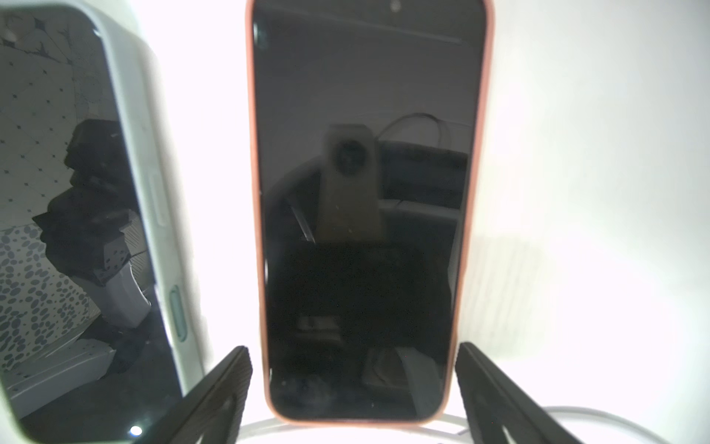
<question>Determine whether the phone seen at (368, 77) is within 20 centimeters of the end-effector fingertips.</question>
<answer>yes</answer>
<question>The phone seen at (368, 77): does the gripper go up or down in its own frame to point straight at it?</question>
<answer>up</answer>
